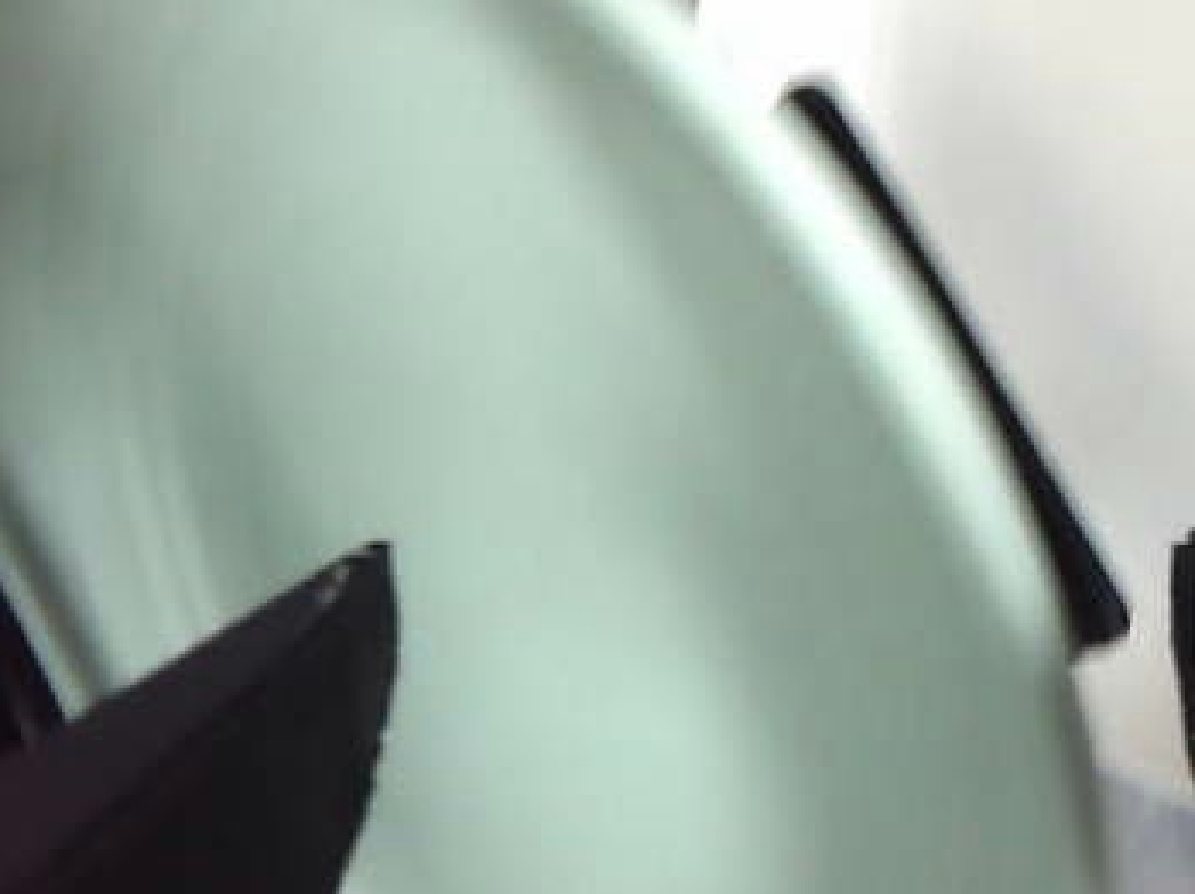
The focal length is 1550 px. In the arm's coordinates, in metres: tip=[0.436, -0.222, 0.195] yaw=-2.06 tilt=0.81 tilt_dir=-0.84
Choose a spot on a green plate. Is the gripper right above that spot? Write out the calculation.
Green plate: pixel (525, 584)
Going straight down, the gripper lands at: (605, 737)
Gap right in the image: about -0.010 m
Gap up in the image: about 0.017 m
Image right, in the arm's axes = (cos(yaw), sin(yaw)) = (cos(-2.06), sin(-2.06)) = (-0.470, -0.883)
Image up, in the arm's axes = (-sin(yaw), cos(yaw)) = (0.883, -0.470)
Move = gap right * image right + gap up * image up = -0.010 * (-0.470, -0.883) + 0.017 * (0.883, -0.470) = (0.020, 0.001) m
Goal = tip + move = (0.436, -0.222) + (0.020, 0.001) = (0.456, -0.221) m
Length of the move = sqrt(0.020^2 + 0.001^2) = 0.02002 m
Lined up (within 0.02 m)? 0.02002 >= 0.02, so no
